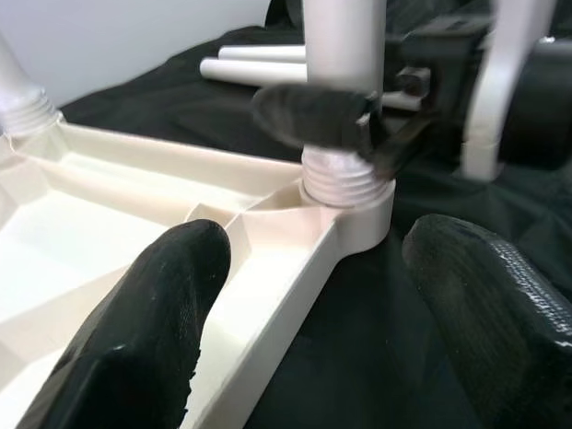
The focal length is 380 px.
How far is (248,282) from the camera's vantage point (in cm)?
20.5

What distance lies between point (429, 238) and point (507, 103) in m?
0.069

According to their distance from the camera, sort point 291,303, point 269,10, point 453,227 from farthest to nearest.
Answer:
point 269,10 → point 291,303 → point 453,227

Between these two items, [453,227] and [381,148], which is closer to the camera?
[453,227]

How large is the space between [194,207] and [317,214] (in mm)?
83

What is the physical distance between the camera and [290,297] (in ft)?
0.521

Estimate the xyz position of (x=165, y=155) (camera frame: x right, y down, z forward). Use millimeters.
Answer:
(-90, -45, 281)

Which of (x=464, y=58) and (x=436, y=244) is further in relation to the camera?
(x=464, y=58)

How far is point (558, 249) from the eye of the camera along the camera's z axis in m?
0.203

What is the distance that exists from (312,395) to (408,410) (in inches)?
1.54

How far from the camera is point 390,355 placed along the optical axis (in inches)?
6.68

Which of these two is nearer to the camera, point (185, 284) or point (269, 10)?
point (185, 284)

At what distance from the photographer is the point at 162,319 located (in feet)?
0.204

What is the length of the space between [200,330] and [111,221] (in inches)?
8.47

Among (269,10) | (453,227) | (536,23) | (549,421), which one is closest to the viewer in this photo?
(549,421)

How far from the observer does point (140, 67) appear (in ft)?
1.971

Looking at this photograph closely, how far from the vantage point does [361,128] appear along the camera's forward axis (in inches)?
5.53

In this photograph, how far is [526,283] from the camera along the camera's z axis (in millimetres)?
64

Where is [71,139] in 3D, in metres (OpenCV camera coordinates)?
(-0.195, -0.068, 0.339)

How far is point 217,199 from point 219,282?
0.569 ft

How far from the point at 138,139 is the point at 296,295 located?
19.9 cm

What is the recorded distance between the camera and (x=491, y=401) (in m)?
0.066

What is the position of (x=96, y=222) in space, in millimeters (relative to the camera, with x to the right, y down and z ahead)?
(-137, 6, 270)
